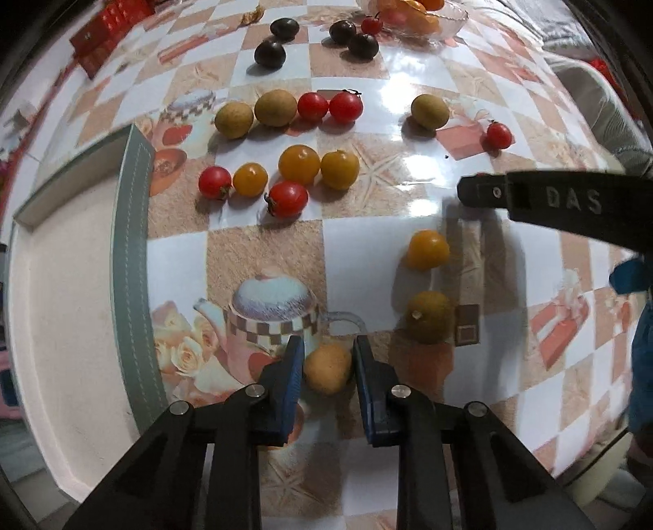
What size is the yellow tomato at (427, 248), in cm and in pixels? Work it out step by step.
Real span: about 2.2 cm
Edges: (424, 272), (431, 229)
Span in pixels = sqrt((431 - 424)^2 + (272 - 229)^2) = 44 px
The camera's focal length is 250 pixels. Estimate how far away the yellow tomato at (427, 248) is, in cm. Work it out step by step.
Distance from the camera = focal length * real span / span in pixels = 250 * 2.2 / 44 = 12.5 cm
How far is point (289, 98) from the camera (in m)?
0.13
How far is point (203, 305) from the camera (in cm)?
12.8
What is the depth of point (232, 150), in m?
0.14
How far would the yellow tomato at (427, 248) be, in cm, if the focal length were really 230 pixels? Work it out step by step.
Distance from the camera = focal length * real span / span in pixels = 230 * 2.2 / 44 = 11.5 cm
